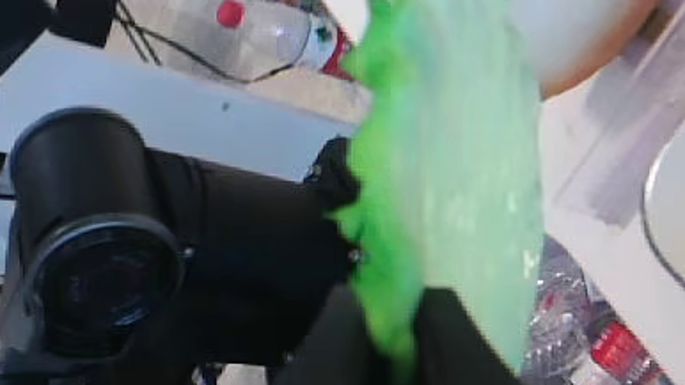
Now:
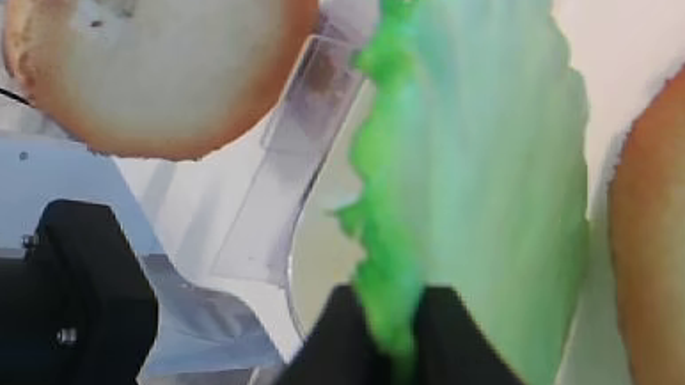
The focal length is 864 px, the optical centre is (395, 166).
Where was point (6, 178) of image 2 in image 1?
[205, 123]
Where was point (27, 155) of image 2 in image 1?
[229, 106]
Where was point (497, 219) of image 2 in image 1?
out of view
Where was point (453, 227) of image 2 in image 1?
out of view
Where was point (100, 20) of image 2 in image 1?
out of view
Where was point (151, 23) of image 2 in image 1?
out of view
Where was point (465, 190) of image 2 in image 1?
out of view
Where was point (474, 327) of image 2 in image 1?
on the gripper
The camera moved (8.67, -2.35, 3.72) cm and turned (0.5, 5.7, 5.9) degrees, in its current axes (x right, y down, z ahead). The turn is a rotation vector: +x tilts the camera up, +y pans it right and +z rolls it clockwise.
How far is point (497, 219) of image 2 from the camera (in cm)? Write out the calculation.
Match in image 1: out of view, so can't triangulate
Depth by eye ~ 15.0 cm
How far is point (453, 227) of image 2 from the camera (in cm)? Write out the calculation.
Match in image 1: out of view, so can't triangulate
Depth by eye ~ 13.3 cm
